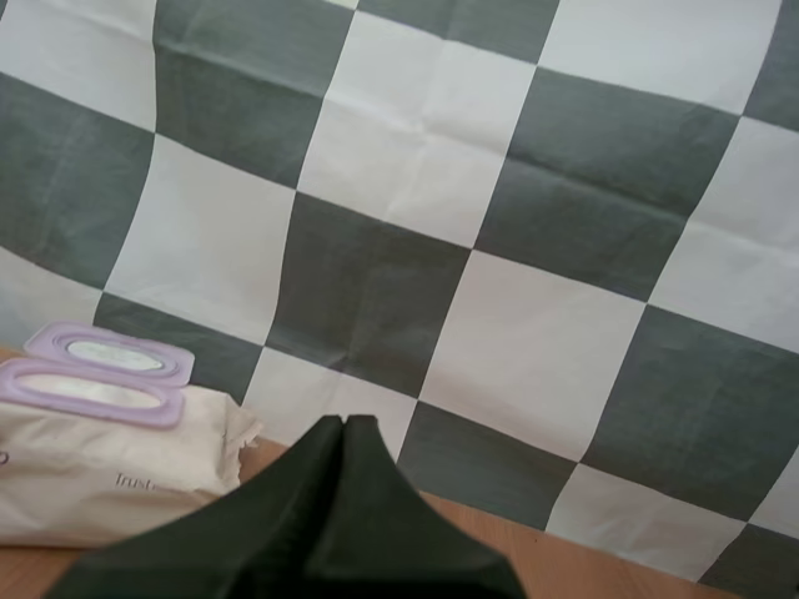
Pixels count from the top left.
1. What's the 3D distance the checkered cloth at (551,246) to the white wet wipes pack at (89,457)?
I'd say 355 millimeters.
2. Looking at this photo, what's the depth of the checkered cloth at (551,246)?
I'd estimate 401 millimeters.
